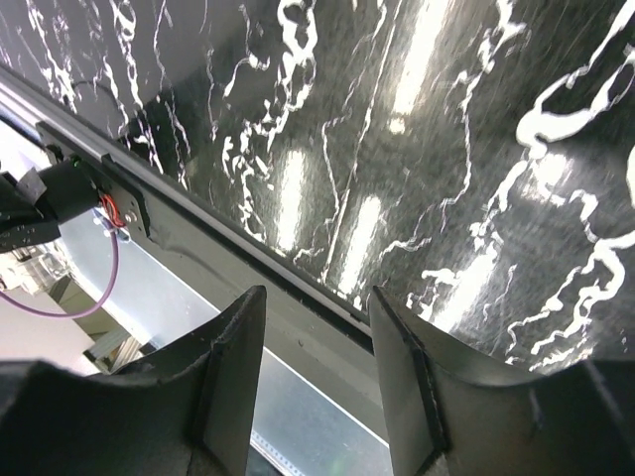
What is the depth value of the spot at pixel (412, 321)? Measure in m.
0.104
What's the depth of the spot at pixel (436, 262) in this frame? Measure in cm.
22.8
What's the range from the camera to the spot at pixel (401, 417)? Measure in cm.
9.5
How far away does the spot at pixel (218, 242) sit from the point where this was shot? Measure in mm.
379
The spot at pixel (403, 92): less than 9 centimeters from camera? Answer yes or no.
no
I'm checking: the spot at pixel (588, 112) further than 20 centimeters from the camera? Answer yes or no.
no
